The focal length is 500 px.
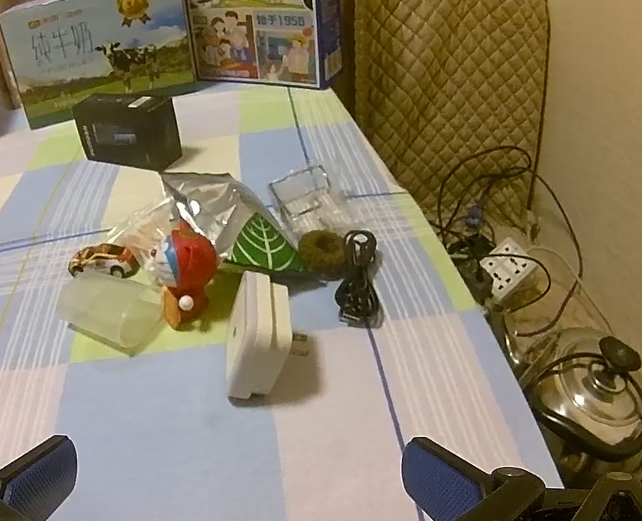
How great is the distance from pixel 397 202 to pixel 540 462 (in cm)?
28.8

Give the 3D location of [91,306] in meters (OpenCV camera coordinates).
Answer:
(-0.178, 0.033, 0.356)

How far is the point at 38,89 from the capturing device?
0.64m

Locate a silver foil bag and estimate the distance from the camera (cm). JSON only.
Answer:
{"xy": [221, 203], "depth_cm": 41.8}

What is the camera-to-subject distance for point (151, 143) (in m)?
0.52

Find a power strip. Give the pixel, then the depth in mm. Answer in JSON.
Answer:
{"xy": [512, 271], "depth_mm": 785}

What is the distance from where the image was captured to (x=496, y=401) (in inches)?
11.97

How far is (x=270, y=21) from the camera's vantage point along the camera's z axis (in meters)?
0.68

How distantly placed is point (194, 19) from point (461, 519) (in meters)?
0.79

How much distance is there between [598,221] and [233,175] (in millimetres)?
665

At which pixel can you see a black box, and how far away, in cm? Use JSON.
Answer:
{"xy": [127, 129], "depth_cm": 52.0}

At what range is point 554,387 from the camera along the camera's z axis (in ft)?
1.64

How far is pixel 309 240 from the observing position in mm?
404

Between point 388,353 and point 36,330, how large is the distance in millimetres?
274

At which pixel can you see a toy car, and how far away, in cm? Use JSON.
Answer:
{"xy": [101, 261], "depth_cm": 39.6}

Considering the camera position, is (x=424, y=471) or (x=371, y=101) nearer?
(x=424, y=471)

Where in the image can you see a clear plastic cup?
(111, 317)

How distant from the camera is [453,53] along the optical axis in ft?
2.68

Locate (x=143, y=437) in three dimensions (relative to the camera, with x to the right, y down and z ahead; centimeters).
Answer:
(-10.8, 10.9, 27.8)

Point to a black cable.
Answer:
(358, 276)

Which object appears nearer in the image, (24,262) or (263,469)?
(263,469)

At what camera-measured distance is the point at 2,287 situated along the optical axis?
39.1 cm
